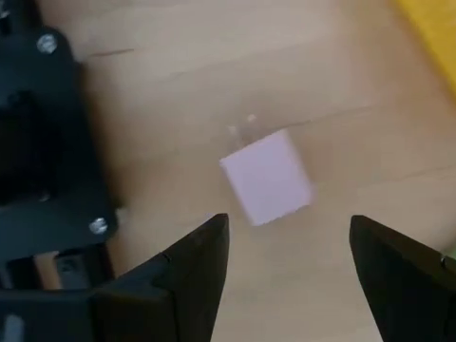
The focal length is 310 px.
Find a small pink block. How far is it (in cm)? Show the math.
Location: (267, 178)
Opposite edges: (252, 144), (286, 214)
Apparent span = √((286 − 252)² + (214 − 144)²) = 78 px
Real span ≈ 4.3 cm
Distance = focal length × real span / apparent span = 310 × 4.3 / 78 = 17.1 cm
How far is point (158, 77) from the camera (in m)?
0.193
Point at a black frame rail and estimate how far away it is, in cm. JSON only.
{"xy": [11, 162], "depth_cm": 14.7}
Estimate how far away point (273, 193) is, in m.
0.172
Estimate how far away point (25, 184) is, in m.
0.163
